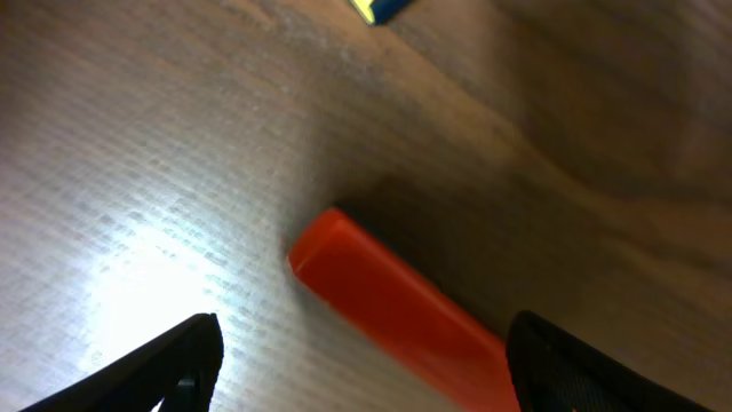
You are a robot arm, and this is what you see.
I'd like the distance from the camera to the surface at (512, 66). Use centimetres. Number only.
12.7
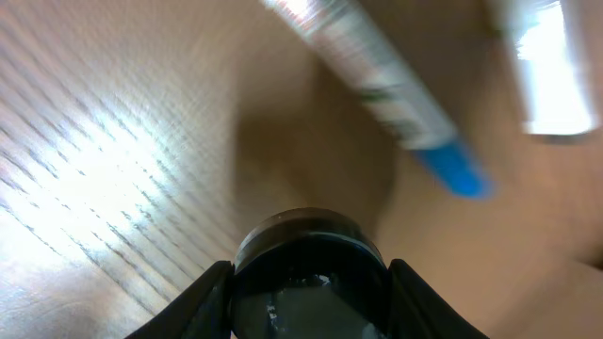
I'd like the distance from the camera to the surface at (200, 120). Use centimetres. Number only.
12.7
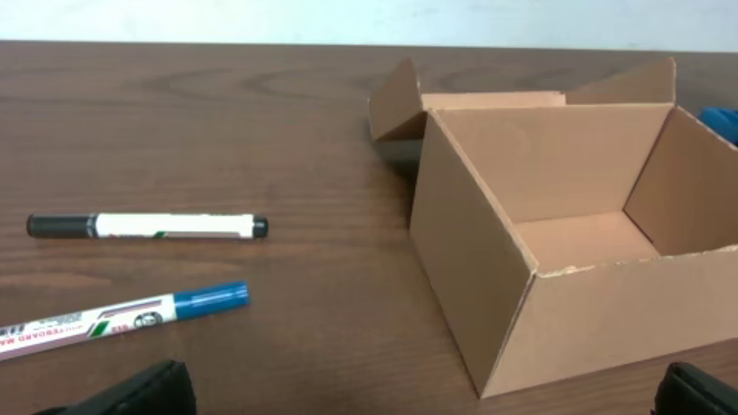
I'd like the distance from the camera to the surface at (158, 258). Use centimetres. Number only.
32.4
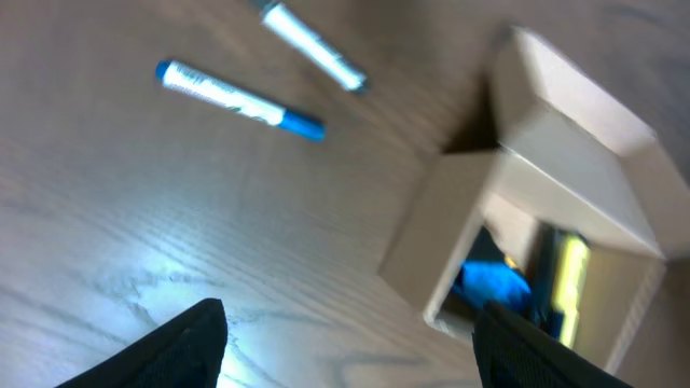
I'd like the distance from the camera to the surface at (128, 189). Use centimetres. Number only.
28.3
